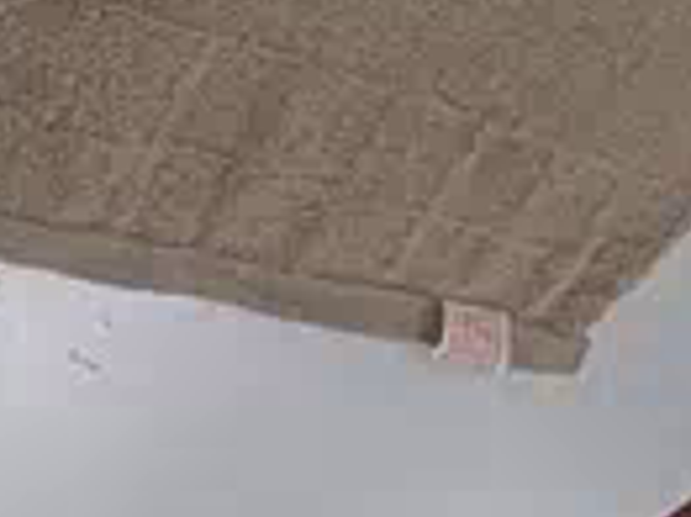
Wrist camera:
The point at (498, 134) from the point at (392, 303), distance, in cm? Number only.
6.2
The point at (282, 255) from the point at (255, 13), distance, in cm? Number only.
8.4
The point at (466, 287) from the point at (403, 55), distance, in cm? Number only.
9.7
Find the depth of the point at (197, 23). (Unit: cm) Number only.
25.6
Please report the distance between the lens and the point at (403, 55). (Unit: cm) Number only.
30.8
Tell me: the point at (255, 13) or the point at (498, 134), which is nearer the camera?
point at (255, 13)
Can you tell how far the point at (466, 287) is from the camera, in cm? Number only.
37.9
